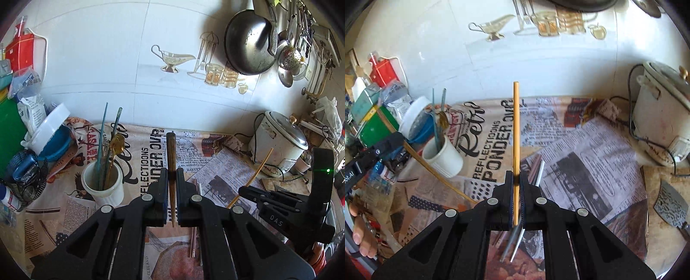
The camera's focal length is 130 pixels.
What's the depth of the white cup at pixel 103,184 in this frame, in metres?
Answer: 0.265
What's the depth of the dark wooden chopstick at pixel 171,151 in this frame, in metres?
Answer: 0.118
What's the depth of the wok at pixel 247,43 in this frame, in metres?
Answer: 0.254
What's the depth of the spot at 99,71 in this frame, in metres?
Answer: 0.323
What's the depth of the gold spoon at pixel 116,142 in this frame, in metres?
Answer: 0.259
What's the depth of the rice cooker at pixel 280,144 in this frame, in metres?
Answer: 0.368
